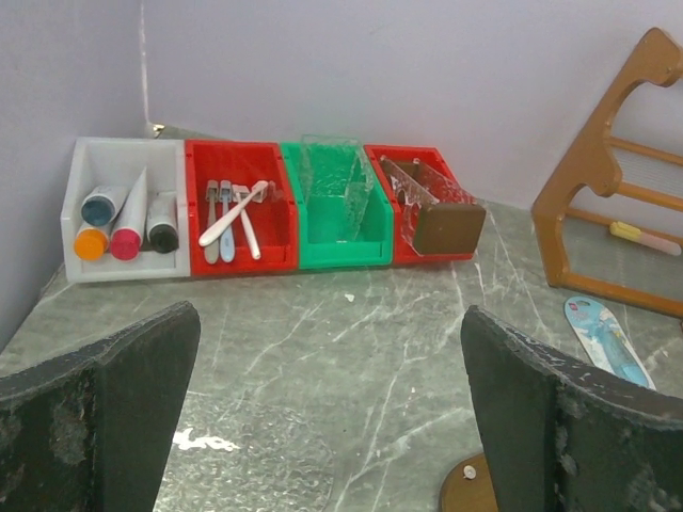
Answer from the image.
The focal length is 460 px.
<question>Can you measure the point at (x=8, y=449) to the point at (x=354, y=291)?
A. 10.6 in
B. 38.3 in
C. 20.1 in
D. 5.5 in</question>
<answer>C</answer>
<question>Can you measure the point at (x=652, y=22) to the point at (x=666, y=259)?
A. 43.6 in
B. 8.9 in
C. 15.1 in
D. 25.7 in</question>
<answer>C</answer>
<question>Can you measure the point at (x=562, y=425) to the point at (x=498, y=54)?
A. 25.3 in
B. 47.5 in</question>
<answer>A</answer>
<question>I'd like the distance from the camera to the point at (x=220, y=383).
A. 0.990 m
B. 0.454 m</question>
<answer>B</answer>
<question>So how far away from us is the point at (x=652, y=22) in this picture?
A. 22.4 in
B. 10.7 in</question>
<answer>A</answer>
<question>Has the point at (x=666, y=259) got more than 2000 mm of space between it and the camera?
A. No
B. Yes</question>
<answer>A</answer>
